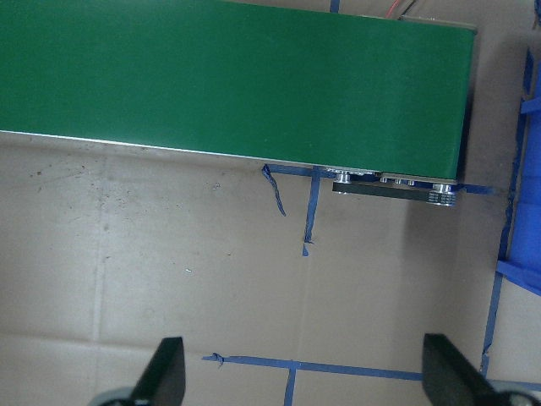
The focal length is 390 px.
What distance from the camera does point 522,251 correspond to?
450 millimetres

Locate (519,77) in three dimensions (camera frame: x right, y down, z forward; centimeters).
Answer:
(28.8, -14.6, 45.6)

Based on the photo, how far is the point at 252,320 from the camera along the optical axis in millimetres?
479

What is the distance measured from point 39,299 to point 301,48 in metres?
0.421

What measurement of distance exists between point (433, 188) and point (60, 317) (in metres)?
0.456

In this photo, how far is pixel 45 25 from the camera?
15.08 inches

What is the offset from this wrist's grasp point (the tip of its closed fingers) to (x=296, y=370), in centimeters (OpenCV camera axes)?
(1.8, 15.0, 32.5)

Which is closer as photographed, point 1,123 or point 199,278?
point 1,123

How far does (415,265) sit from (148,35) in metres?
0.390

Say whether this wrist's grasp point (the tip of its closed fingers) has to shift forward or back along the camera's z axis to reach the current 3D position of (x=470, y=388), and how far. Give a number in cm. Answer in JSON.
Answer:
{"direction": "back", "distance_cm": 5.0}

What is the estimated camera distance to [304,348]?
48.2 centimetres

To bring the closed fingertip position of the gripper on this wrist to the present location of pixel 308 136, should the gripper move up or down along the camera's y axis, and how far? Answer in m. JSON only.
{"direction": "up", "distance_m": 0.124}

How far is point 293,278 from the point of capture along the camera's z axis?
1.558ft

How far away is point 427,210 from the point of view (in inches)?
18.44

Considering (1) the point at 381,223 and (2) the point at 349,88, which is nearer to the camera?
(2) the point at 349,88

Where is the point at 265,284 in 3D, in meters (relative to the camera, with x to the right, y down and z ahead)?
(-0.009, 0.099, 0.475)

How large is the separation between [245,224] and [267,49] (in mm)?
197

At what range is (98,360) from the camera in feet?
1.584

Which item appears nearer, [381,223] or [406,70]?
[406,70]

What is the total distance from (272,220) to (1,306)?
0.347 m

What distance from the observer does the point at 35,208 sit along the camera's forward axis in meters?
0.466

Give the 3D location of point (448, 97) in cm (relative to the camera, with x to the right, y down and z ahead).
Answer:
(17.6, -10.5, 39.2)

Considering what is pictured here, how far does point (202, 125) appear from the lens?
0.391 meters

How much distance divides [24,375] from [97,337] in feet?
0.346

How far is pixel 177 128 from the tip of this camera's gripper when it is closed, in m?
0.286
